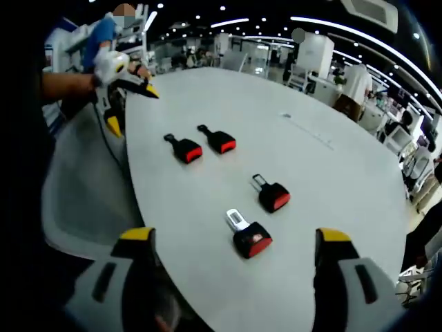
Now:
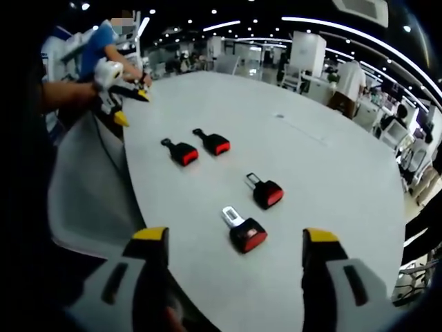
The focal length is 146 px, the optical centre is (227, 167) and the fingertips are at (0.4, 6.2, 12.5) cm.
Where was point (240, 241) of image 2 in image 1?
[244, 246]
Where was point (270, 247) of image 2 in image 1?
[274, 252]
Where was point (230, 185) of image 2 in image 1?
[234, 186]
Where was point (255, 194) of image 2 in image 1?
[260, 196]
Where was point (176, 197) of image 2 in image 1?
[178, 196]
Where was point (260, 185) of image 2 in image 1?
[266, 187]
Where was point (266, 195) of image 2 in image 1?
[273, 198]
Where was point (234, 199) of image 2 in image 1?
[239, 201]
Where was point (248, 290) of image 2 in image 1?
[251, 296]
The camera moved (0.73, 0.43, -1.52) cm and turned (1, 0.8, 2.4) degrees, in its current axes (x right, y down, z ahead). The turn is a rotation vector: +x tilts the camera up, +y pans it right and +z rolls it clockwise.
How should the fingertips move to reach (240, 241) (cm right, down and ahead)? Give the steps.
Same point in image 1: (244, 246)
Lens distortion: too large to triangulate
Depth by eye ~ 20.8 cm
Right of the camera ~ 2.1 cm
Down from the camera ~ 11.6 cm
From the fingertips = (right, down, depth) - fingertips = (2.1, 11.6, 20.8) - (0.4, 6.2, 12.5) = (1.7, 5.4, 8.3) cm
Would closing now pinch that exact spot? no
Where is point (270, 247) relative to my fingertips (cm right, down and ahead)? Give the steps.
Same point in image 1: (274, 252)
Lens distortion: too large to triangulate
Depth by eye ~ 22.1 cm
Right of the camera ~ 7.6 cm
Down from the camera ~ 14.0 cm
From the fingertips = (right, down, depth) - fingertips = (7.6, 14.0, 22.1) - (0.4, 6.2, 12.5) = (7.2, 7.8, 9.6) cm
Would closing now pinch that exact spot? no
